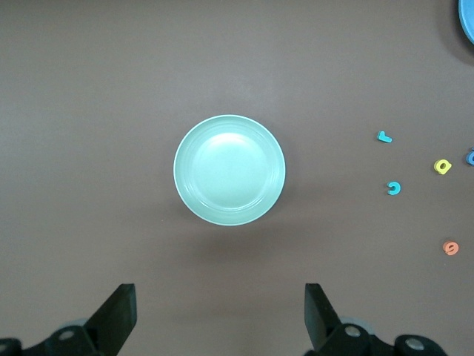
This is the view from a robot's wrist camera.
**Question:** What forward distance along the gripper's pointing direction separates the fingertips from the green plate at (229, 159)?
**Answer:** 365 millimeters

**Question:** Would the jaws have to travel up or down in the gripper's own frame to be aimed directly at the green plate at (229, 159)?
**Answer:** up

